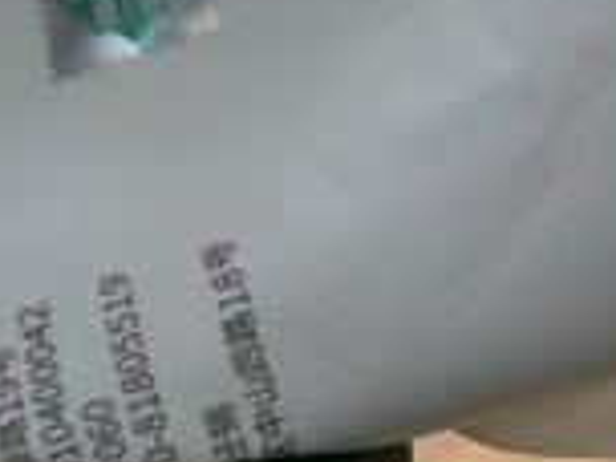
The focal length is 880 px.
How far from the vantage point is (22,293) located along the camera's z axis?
6.4 cm

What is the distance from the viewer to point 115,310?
62 millimetres

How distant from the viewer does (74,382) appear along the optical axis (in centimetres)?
6.3

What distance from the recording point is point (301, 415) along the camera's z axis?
6.1 centimetres

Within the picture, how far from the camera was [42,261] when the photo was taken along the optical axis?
2.51 inches

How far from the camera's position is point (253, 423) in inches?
2.41

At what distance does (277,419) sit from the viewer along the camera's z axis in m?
0.061

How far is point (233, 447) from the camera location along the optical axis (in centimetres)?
6.2
